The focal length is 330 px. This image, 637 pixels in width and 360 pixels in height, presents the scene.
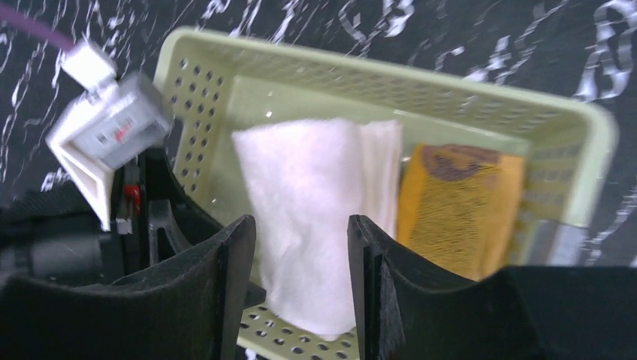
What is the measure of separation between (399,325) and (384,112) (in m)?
0.236

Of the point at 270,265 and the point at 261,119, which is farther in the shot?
the point at 261,119

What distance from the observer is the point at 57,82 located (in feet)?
1.289

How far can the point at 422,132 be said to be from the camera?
273mm

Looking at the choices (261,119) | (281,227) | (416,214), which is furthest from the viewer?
(261,119)

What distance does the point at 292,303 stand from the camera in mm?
236

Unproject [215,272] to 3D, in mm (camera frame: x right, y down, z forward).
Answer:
(-28, 25, 89)

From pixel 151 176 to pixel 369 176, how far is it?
15.7 centimetres

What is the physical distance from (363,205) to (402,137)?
69mm

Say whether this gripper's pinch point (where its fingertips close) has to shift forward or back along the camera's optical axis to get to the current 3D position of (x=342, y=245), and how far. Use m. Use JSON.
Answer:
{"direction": "forward", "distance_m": 0.076}

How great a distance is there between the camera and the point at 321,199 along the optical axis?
9.19 inches

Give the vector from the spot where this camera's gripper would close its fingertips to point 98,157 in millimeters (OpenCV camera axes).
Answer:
(-95, -29, 2)

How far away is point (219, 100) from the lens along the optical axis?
31.5 cm

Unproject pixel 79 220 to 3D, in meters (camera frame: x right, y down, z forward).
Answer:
(-0.130, 0.020, 0.175)

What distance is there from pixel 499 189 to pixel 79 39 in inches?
18.56

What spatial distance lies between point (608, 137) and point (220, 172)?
299 millimetres

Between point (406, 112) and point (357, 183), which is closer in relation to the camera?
point (357, 183)

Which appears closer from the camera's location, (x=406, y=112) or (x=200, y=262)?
(x=200, y=262)

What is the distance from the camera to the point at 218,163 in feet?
1.079

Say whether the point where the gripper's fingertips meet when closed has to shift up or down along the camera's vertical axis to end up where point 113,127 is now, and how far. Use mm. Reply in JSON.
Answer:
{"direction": "up", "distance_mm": 43}

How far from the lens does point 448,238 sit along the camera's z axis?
0.711 ft

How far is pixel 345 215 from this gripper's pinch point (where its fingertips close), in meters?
0.086

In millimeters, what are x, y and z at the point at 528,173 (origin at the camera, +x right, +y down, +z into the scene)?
(157, -7, 242)

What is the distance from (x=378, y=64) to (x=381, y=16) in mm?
100

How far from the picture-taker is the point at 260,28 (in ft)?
1.033

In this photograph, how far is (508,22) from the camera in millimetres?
253

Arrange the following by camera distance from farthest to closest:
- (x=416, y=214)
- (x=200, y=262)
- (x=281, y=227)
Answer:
(x=281, y=227)
(x=416, y=214)
(x=200, y=262)
